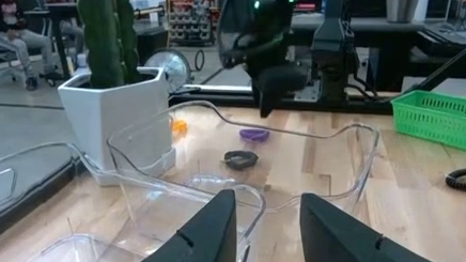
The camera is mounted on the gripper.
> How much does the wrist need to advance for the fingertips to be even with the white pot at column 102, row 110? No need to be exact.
About 32 centimeters.
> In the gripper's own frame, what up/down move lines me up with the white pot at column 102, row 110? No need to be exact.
Down 5 centimeters.
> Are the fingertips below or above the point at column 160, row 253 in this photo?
Above.
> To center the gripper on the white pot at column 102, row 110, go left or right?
Left.
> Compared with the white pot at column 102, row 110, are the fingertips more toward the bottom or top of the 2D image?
Bottom.
